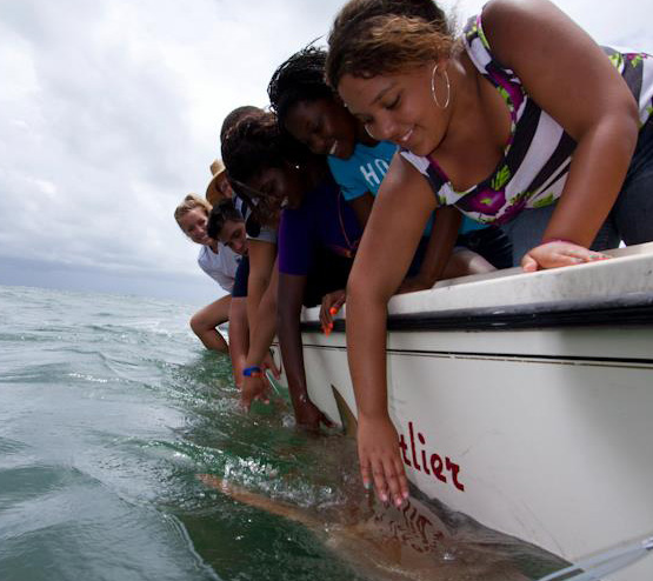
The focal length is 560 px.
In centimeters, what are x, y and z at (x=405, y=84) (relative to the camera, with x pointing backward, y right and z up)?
(-146, 20, 53)

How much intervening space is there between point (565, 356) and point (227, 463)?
154 centimetres

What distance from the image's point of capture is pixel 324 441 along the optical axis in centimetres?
269

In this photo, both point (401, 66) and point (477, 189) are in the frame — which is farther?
point (477, 189)

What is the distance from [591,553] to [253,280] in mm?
2550

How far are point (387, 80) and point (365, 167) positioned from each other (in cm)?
81

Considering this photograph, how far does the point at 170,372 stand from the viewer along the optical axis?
5202 millimetres

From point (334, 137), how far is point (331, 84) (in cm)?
58

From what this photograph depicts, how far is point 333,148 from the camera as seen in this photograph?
7.23ft

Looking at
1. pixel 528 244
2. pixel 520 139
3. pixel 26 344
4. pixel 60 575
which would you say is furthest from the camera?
pixel 26 344

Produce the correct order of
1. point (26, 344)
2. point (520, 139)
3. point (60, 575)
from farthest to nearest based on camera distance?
point (26, 344), point (520, 139), point (60, 575)

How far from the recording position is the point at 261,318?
3.26 meters

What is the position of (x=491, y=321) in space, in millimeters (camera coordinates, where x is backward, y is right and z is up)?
(-1344, 393, -75)

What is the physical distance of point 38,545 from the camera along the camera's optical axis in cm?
145

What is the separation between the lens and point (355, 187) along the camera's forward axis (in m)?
2.38

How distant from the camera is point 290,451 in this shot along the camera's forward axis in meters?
2.53

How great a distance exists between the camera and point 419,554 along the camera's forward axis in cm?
144

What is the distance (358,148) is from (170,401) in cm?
231

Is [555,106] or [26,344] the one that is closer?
[555,106]

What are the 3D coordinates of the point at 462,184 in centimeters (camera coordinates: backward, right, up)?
(-165, 40, 31)

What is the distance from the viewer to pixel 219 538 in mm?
1543

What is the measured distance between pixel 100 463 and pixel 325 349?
3.62 feet
